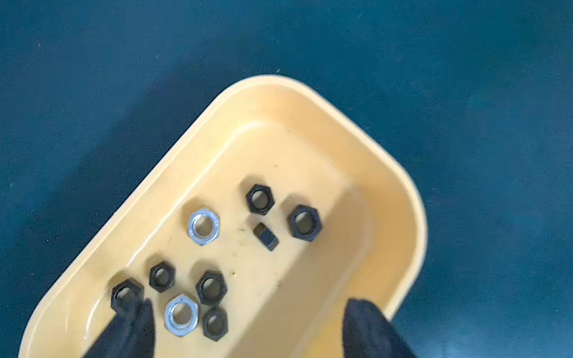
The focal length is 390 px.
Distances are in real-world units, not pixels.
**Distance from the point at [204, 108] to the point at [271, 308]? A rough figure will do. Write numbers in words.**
Fifteen centimetres

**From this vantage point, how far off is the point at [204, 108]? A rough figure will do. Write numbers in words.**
Thirty-one centimetres

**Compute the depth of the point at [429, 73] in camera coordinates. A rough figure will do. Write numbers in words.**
Thirty-four centimetres

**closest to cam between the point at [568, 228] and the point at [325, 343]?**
The point at [325, 343]

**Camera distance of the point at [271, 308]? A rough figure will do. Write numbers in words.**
Thirty-one centimetres

